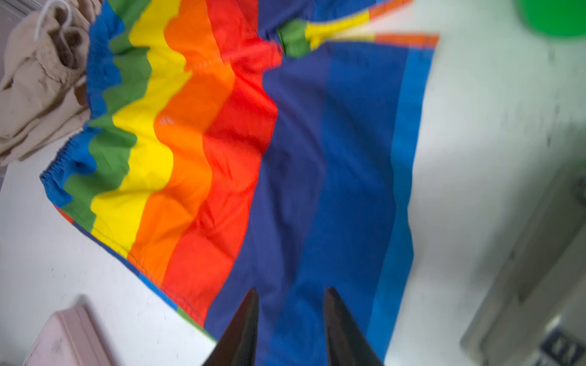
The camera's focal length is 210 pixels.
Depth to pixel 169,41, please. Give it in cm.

27.6 cm or so.

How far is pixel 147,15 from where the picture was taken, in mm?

It's roughly 310 mm from the lens.

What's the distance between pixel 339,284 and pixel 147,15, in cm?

Estimated: 42.9 cm.

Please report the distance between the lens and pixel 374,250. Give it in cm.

Somewhere near 15.7 cm.

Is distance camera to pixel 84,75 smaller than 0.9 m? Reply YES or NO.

YES.

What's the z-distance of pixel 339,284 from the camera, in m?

0.162 m or so.

